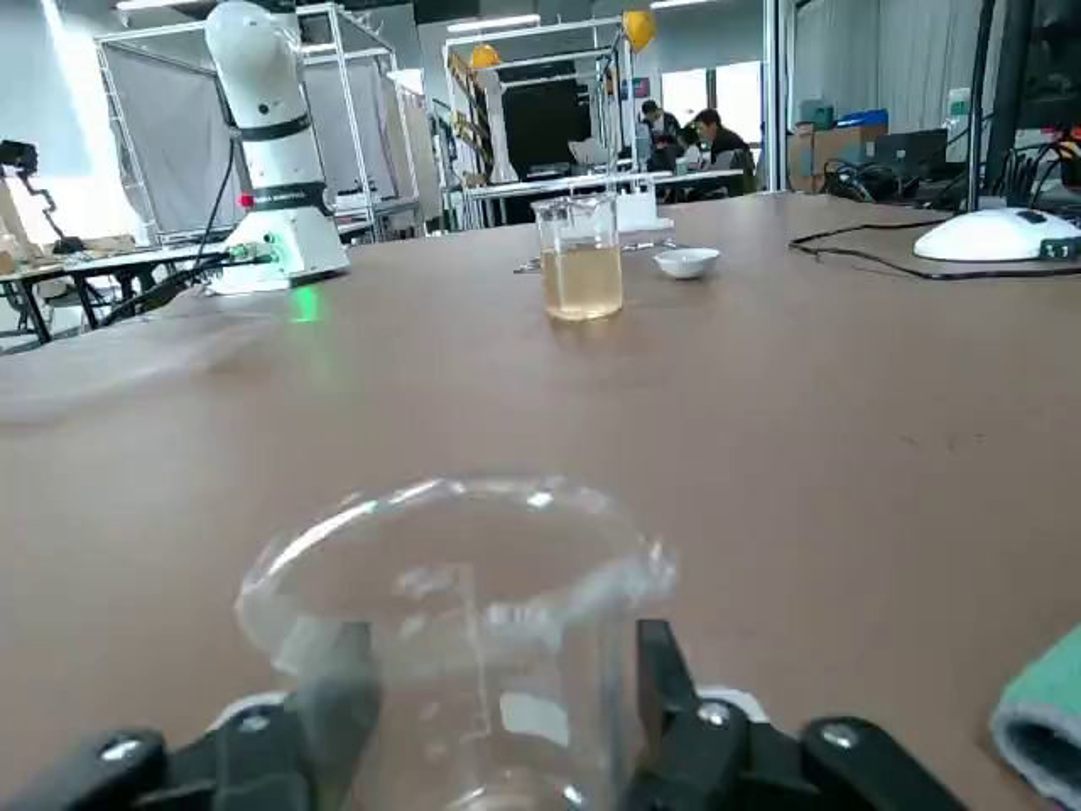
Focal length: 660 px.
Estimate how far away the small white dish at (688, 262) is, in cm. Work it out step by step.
Real size ~ 5.8 cm
Edges: (657, 264), (715, 264)
Size in the image = 715 - 657 = 58 px
Distance = focal length * real size / size in the image = 660 * 5.8 / 58 = 66.0 cm
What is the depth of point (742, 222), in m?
1.123
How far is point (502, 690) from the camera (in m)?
0.147
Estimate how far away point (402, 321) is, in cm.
66.2
